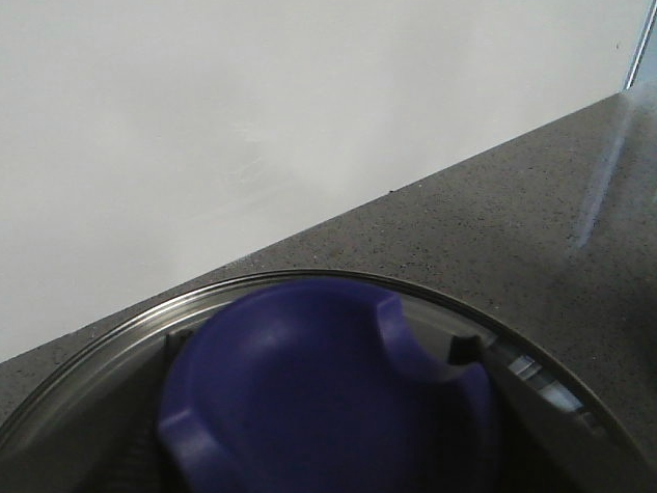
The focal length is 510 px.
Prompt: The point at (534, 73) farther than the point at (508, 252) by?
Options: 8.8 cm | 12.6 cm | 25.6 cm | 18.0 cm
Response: 8.8 cm

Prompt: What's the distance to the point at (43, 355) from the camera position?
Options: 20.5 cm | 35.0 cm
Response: 35.0 cm

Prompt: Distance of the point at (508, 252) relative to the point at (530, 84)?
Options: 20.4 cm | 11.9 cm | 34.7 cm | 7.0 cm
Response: 20.4 cm

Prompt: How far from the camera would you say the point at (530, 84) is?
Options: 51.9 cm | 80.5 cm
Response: 51.9 cm

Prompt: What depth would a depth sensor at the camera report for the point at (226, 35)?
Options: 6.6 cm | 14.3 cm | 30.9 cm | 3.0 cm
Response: 30.9 cm

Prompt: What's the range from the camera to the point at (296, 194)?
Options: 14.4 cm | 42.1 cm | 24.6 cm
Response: 42.1 cm

